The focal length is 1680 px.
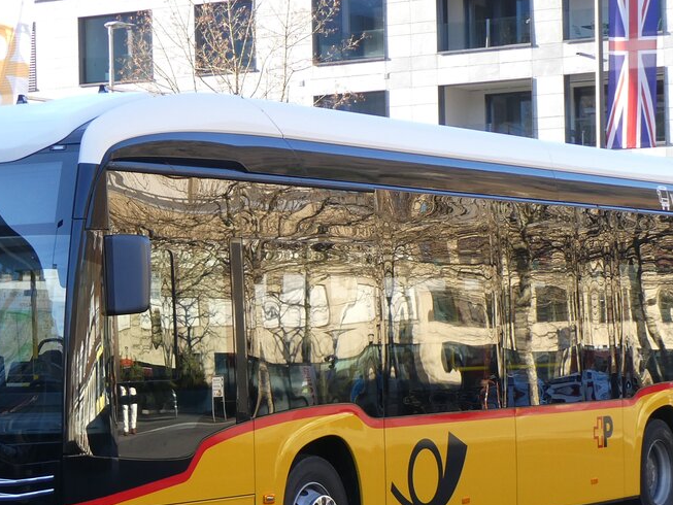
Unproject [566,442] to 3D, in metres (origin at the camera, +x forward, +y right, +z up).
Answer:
(13.79, 1.88, -1.56)

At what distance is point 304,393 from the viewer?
35.8 ft

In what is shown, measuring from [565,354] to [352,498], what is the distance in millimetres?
3124

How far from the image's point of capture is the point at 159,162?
32.9 ft

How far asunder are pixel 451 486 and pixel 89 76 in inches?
1703

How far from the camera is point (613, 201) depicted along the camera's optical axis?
1498 cm

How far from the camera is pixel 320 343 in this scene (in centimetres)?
1107

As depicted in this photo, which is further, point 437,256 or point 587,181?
point 587,181

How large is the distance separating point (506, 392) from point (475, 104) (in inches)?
1523

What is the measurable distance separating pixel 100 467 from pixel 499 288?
4.61 m

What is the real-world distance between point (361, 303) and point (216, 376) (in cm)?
167

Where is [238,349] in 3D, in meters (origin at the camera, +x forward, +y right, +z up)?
(10.40, -0.61, -0.61)

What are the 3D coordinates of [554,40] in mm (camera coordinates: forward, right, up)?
(49204, 6307, 6119)

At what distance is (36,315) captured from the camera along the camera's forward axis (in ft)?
30.7

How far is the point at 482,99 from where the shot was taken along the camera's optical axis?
168 feet

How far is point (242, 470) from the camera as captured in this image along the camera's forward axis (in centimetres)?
1033

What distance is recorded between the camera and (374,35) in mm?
50623

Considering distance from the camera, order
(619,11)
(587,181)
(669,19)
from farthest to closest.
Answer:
1. (669,19)
2. (619,11)
3. (587,181)

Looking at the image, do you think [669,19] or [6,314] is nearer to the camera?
[6,314]

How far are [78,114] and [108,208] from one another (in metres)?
0.60

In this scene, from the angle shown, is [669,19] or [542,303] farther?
[669,19]

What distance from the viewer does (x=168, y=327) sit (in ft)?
32.5

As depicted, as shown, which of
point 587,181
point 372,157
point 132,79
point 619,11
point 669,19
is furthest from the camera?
point 669,19
